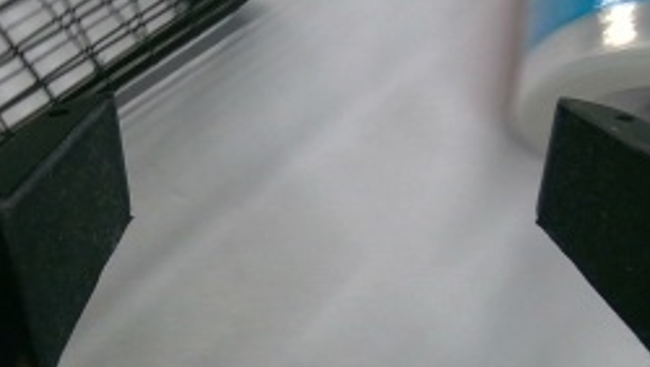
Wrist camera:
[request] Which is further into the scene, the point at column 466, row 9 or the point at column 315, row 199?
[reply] the point at column 466, row 9
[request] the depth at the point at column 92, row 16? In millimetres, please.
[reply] around 147 mm
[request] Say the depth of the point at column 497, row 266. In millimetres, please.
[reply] around 141 mm
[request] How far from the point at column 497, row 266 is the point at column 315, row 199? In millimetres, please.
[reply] around 47 mm
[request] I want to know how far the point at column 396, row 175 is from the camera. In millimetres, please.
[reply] around 145 mm
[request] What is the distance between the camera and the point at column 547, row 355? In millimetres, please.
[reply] around 136 mm
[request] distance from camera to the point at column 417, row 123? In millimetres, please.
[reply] around 150 mm
